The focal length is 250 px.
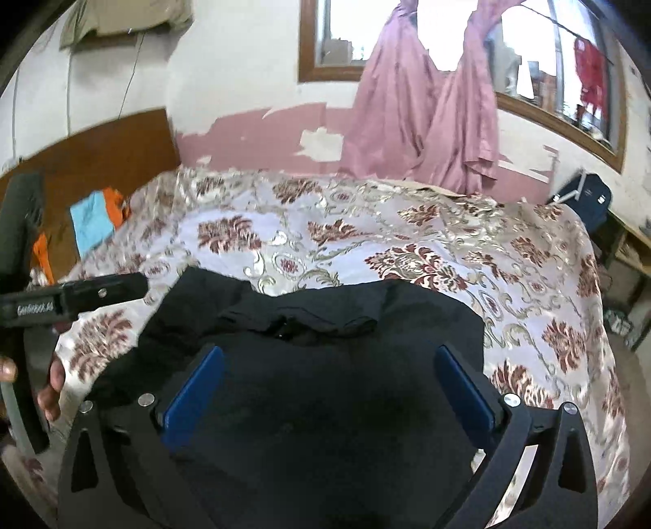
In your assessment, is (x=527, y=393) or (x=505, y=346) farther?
(x=505, y=346)

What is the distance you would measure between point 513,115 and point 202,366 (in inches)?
49.06

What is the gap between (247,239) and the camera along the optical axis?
550 millimetres

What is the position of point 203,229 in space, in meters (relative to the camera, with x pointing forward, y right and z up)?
(0.569, -0.307, 0.115)

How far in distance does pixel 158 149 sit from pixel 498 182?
176.4 cm

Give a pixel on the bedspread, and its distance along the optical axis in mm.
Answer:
(407, 228), 683 mm

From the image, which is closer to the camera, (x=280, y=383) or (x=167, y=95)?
(x=280, y=383)

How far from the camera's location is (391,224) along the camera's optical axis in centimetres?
71.8

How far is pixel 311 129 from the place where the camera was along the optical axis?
101.8 centimetres

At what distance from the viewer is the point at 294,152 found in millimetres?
1110

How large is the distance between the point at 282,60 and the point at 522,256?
4.133ft

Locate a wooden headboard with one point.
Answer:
(102, 155)

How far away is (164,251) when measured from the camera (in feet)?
1.597

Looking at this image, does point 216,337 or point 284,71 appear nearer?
point 216,337

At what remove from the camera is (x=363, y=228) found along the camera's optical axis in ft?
2.293

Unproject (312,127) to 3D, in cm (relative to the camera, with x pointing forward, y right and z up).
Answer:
(101.3, -6.4, 67.5)

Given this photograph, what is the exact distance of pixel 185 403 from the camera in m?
0.072

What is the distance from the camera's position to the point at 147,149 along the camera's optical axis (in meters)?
0.997

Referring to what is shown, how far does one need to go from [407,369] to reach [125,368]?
36.7 centimetres
